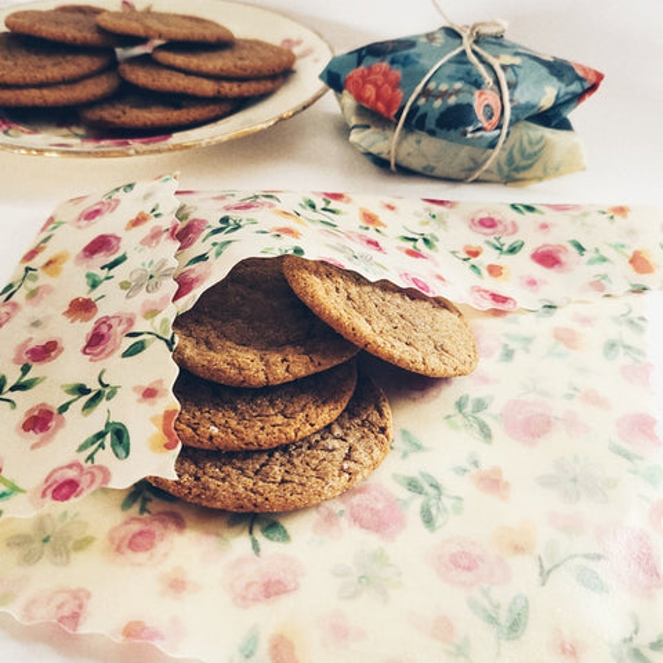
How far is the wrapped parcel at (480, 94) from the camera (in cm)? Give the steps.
Edges: (321, 75), (599, 85)
Actual span ≈ 11.9 cm
Span in the image = √((599 − 321)² + (85 − 75)²) = 278 px
Focal length ≈ 780 px
Distance from the camera = focal length × actual span / span in the image = 780 × 11.9 / 278 = 33.4 cm
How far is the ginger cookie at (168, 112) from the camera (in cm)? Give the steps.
Edges: (82, 108), (230, 114)
Actual span ≈ 6.5 cm
Span in the image = √((230 − 82)² + (114 − 108)²) = 148 px
Distance from the camera = focal length × actual span / span in the image = 780 × 6.5 / 148 = 34.3 cm
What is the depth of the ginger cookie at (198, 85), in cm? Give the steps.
Edges: (118, 70), (275, 91)
Actual span ≈ 7.0 cm
Span in the image = √((275 − 118)² + (91 − 70)²) = 158 px
Distance from the camera = focal length × actual span / span in the image = 780 × 7.0 / 158 = 34.6 cm
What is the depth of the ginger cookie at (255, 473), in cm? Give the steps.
Edges: (153, 486), (385, 396)
Actual span ≈ 6.1 cm
Span in the image = √((385 − 153)² + (486 − 396)²) = 249 px
Distance from the camera = focal length × actual span / span in the image = 780 × 6.1 / 249 = 19.1 cm
